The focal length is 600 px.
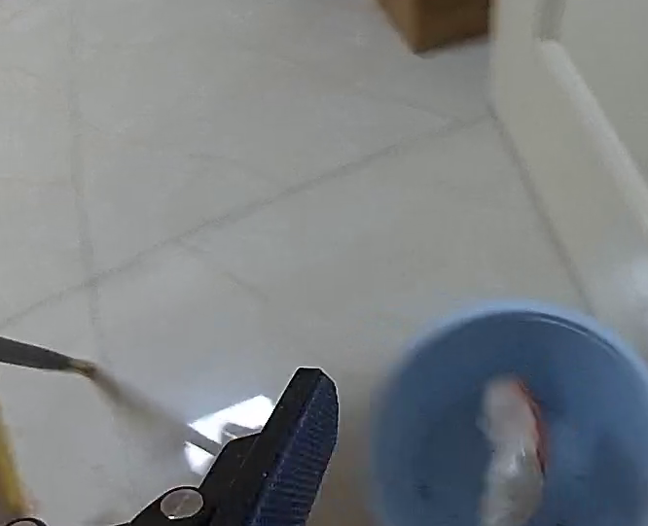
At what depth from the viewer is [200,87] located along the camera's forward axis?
3.484ft

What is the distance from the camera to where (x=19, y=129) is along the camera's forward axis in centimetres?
113.5

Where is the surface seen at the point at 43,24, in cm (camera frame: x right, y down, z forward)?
(-67.6, -51.2, 126.6)

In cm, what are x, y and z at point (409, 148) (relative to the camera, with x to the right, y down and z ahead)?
(12.4, -17.0, 92.1)

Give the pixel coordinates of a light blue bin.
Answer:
[524,455]

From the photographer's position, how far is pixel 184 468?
79.3 centimetres

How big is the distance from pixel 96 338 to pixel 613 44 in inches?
31.25

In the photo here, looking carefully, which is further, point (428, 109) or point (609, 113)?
point (428, 109)

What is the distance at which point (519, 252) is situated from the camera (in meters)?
0.815

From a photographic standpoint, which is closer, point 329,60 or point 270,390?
point 270,390

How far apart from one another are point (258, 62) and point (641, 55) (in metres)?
0.707

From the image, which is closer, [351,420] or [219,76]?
[351,420]

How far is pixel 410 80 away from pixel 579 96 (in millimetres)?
359

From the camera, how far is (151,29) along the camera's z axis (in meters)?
1.164

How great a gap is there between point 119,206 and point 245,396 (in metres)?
0.391

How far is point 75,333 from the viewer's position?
91.5 centimetres

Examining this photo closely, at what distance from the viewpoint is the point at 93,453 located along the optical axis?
0.828 metres

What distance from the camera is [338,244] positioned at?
0.878 m
